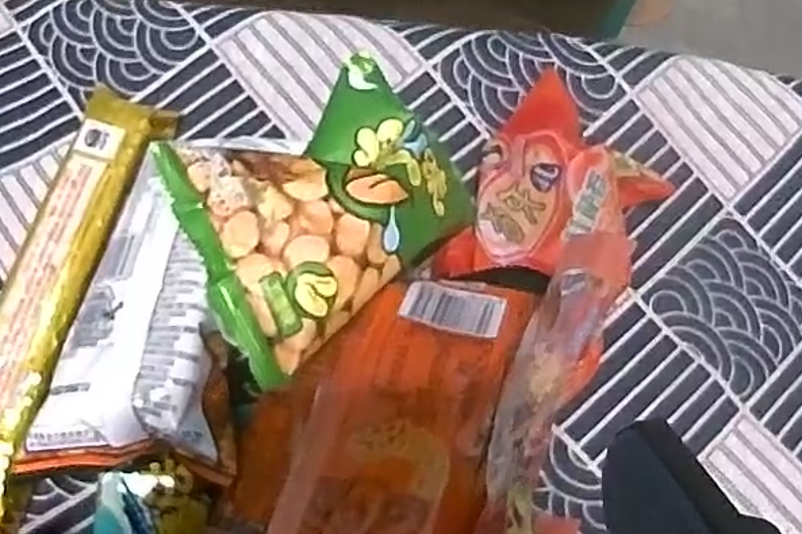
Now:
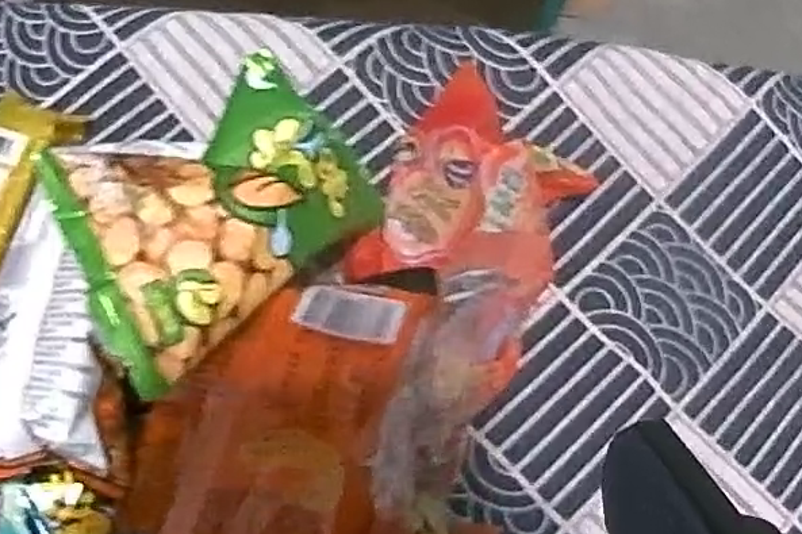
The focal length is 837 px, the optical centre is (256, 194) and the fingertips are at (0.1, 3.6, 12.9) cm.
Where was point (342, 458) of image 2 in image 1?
[448, 449]
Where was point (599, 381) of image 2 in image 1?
[672, 381]
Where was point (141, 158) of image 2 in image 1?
[254, 154]
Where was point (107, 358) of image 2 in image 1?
[219, 349]
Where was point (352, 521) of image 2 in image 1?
[457, 509]
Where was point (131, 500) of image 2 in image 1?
[240, 489]
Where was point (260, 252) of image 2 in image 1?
[373, 247]
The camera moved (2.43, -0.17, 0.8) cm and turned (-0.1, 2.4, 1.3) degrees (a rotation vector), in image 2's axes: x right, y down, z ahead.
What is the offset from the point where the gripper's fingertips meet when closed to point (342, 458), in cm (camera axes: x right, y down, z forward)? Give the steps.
Same point in image 1: (448, 449)
Lens distortion: too large to triangulate
Depth by eye ≈ 22.8 cm
Right of the camera ≈ 2.4 cm
Down from the camera ≈ 7.5 cm
From the fingertips = (right, down, depth) - fingertips = (2.4, 7.5, 22.8) - (0.1, 3.6, 12.9) = (2.3, 3.9, 9.9) cm
Would closing now pinch that exact spot? no
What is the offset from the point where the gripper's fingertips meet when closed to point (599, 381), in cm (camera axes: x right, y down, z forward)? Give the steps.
Same point in image 1: (672, 381)
Lens distortion: too large to triangulate
Depth by eye ≈ 32.3 cm
Right of the camera ≈ 14.4 cm
Down from the camera ≈ 7.9 cm
From the fingertips = (right, down, depth) - fingertips = (14.4, 7.9, 32.3) - (0.1, 3.6, 12.9) = (14.3, 4.3, 19.4) cm
Would closing now pinch that exact spot? no
